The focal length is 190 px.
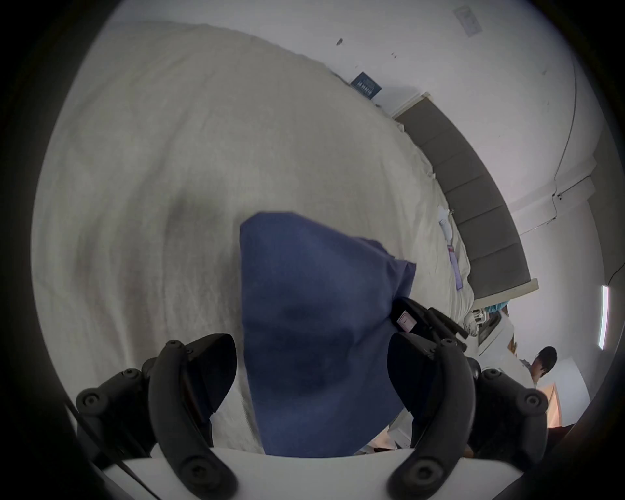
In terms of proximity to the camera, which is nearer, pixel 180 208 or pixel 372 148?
pixel 180 208

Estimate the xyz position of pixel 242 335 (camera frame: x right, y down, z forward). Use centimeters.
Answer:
(-4.9, 5.9, 11.3)

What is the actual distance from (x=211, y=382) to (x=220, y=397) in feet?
0.05

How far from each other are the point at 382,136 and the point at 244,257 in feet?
1.85

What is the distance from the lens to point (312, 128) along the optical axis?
0.25m

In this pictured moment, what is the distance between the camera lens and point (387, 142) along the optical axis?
1.580 feet

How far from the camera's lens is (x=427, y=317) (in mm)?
168

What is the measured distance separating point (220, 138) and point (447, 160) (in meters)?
0.95

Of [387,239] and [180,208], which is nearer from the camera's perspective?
[180,208]

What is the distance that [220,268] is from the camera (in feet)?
0.38

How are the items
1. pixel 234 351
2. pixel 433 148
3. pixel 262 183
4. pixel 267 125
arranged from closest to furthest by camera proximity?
1. pixel 234 351
2. pixel 262 183
3. pixel 267 125
4. pixel 433 148

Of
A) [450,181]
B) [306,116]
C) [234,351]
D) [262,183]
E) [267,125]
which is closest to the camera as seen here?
[234,351]

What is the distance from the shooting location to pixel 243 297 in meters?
0.12

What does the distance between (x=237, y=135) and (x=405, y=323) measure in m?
0.28

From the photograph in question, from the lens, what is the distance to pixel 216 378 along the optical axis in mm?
69

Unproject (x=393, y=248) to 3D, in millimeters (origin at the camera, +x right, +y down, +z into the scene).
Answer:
(128, -3, 279)

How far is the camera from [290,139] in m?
0.21

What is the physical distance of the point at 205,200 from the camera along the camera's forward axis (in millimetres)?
122

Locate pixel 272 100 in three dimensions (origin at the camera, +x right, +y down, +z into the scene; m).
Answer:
(-0.061, -0.226, 0.214)

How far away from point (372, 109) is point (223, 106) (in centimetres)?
75.1

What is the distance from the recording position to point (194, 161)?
0.403 ft

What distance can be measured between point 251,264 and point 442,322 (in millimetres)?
207
